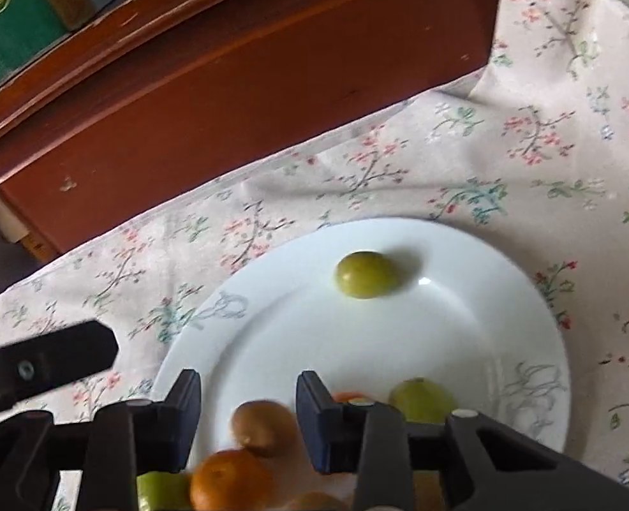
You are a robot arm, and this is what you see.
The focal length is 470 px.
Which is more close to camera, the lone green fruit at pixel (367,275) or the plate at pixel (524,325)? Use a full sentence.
Between the lone green fruit at pixel (367,275) and the plate at pixel (524,325), the lens is nearest to the plate.

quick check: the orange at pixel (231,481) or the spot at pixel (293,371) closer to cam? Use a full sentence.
Measured from the camera, the closer of the orange at pixel (231,481) and the spot at pixel (293,371) is the orange at pixel (231,481).

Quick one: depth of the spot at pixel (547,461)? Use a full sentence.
From the viewpoint of this photo, the spot at pixel (547,461) is 0.069 meters away.

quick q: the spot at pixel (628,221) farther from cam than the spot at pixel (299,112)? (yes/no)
No.

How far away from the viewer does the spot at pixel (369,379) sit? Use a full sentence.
The spot at pixel (369,379) has a depth from the camera of 0.216 meters.

